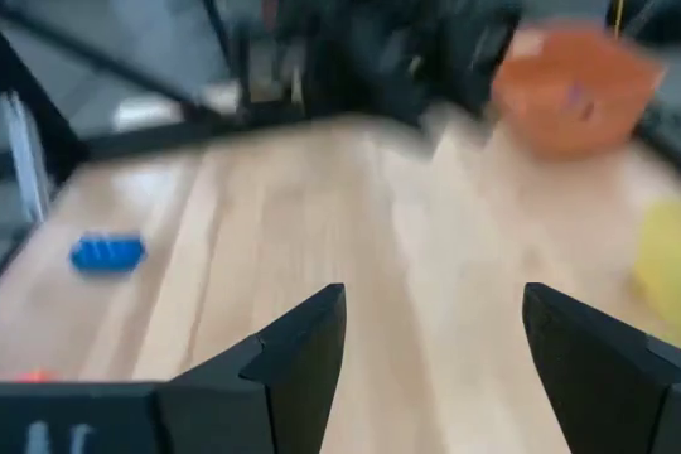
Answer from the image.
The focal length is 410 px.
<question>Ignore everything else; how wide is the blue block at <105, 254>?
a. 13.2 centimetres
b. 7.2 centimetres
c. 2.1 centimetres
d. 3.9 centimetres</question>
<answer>d</answer>
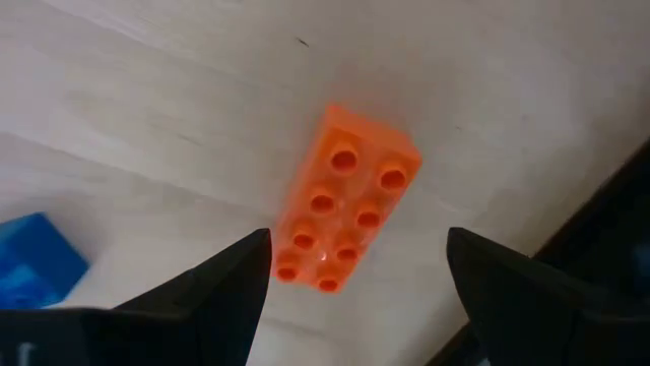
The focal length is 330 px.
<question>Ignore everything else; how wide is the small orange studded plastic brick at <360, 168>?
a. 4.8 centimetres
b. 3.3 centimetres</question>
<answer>b</answer>
